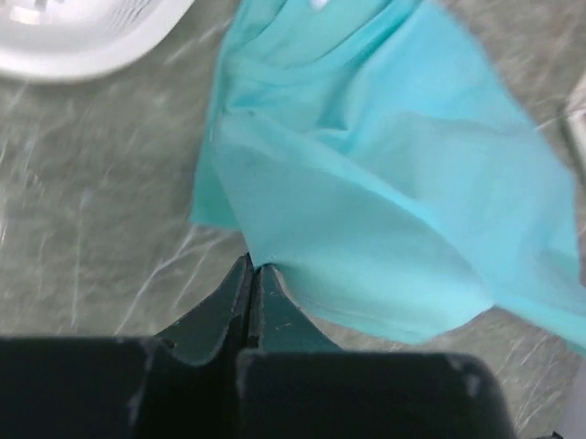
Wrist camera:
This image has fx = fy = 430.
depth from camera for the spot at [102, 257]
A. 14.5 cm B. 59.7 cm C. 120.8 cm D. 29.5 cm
D. 29.5 cm
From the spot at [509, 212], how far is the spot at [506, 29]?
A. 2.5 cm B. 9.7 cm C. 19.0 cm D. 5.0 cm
C. 19.0 cm
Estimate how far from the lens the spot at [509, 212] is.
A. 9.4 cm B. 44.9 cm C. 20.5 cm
B. 44.9 cm
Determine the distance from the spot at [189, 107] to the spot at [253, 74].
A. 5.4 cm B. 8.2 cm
A. 5.4 cm
